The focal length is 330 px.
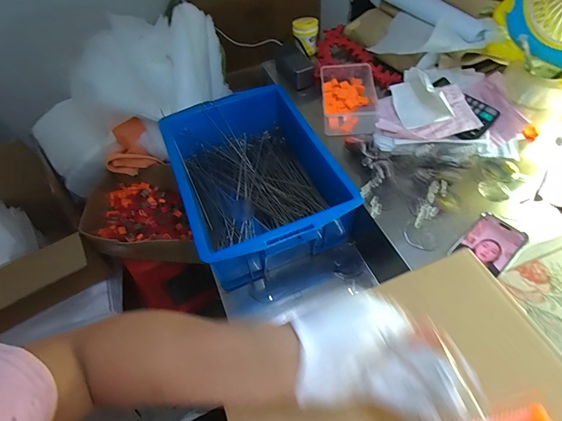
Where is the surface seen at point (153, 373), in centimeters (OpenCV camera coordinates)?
(-10.4, 13.4, 27.4)

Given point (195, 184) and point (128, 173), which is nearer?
point (195, 184)

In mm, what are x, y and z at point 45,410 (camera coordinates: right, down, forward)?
(-158, 134, 224)

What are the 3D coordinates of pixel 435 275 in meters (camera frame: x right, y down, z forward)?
(0.166, 0.070, 0.358)

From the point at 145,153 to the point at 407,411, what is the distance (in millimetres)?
1003

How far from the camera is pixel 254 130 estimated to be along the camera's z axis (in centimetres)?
87.7

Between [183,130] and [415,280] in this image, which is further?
[183,130]

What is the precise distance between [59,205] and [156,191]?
307mm

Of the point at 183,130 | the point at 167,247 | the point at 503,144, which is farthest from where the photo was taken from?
the point at 167,247

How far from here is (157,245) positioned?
97.2 cm

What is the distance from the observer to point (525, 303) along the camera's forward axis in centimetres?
48.0

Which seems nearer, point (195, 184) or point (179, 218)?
point (195, 184)

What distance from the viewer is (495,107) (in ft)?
2.344

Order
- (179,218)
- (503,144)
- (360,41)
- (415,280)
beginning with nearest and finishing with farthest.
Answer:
(415,280) → (503,144) → (360,41) → (179,218)

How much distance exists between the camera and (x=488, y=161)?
2.105 feet

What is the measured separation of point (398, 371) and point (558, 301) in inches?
14.99

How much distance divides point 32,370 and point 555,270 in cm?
64.5

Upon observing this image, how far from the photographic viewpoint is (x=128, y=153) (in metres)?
1.064

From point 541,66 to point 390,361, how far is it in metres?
0.773

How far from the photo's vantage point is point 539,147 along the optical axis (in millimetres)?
681

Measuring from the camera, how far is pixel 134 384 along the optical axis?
27.7 centimetres

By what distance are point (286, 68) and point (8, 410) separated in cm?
83.2

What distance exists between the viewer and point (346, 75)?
82.4cm
